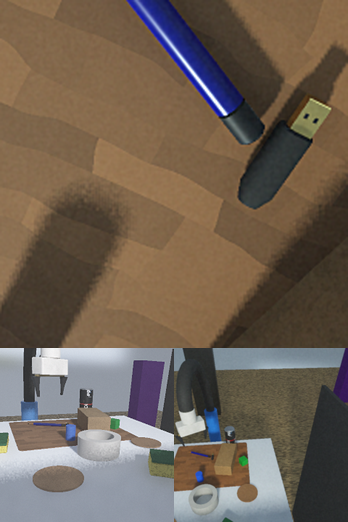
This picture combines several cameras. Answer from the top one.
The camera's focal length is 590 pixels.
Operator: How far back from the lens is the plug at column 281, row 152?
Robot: 198 millimeters
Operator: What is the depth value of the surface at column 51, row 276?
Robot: 228 millimeters
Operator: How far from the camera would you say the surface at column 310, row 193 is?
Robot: 219 millimeters
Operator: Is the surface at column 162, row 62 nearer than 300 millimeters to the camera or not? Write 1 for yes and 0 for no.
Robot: 1
